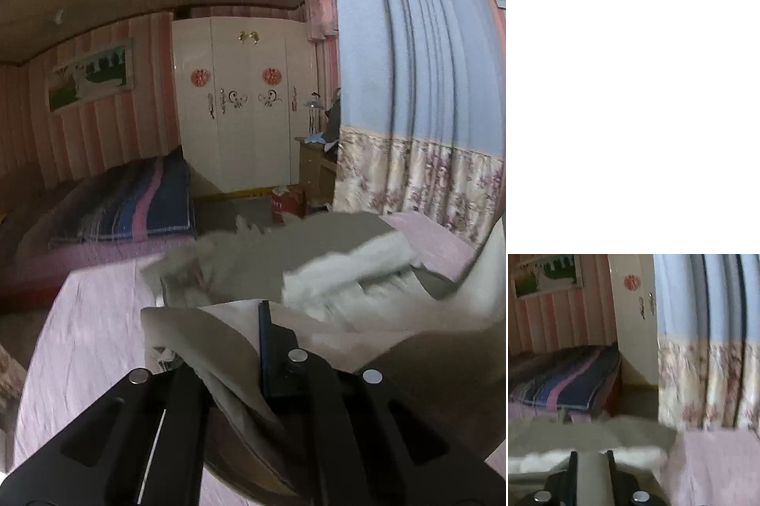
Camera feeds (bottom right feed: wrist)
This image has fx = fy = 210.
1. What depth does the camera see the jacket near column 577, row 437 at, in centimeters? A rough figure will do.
about 45 cm
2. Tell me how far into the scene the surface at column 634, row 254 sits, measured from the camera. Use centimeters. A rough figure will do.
about 232 cm
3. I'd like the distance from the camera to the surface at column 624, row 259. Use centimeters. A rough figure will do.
about 235 cm
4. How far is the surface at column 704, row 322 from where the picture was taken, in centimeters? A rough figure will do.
about 48 cm
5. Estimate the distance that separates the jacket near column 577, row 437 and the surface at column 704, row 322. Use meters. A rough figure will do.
about 0.41 m
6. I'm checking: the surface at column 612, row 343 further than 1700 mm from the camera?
yes
